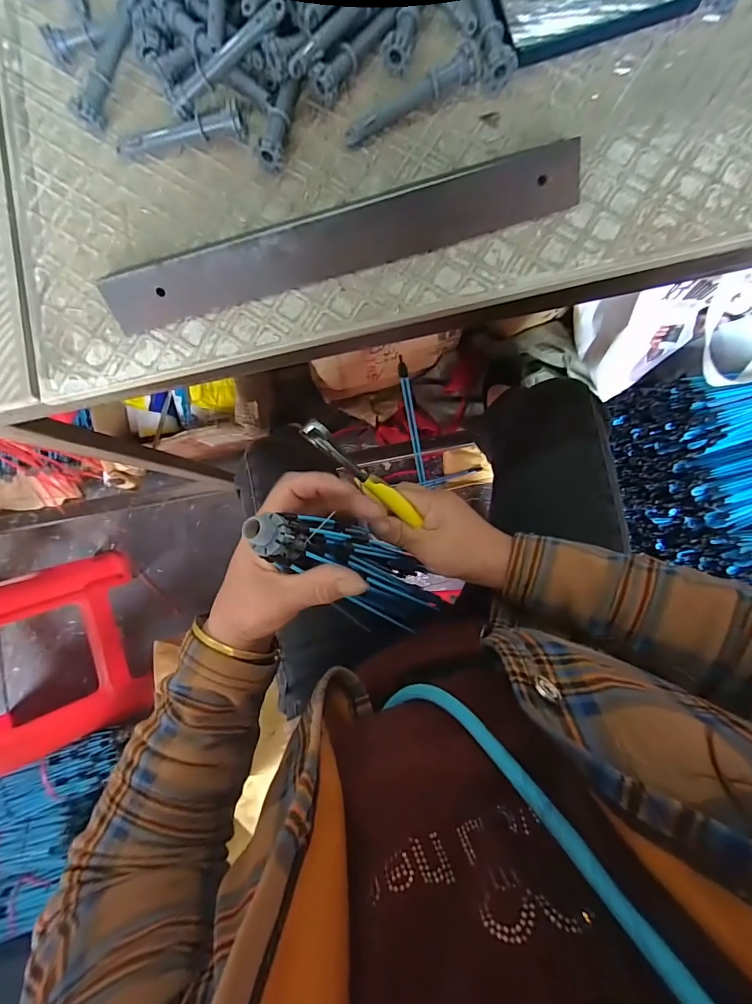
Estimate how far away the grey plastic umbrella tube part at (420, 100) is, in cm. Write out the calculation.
Opposite edges: (350, 148), (478, 56)
Real size ≈ 10.5 cm
Size in pixels = √((478 - 350)² + (148 - 56)²) = 158 px
Focal length ≈ 420 px
Distance = focal length · real size / size in pixels = 420 · 10.5 / 158 = 27.9 cm
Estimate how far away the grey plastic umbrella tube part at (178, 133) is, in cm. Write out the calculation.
Opposite edges: (120, 154), (241, 112)
Real size ≈ 8.9 cm
Size in pixels = √((241 - 120)² + (154 - 112)²) = 128 px
Distance = focal length · real size / size in pixels = 420 · 8.9 / 128 = 29.2 cm
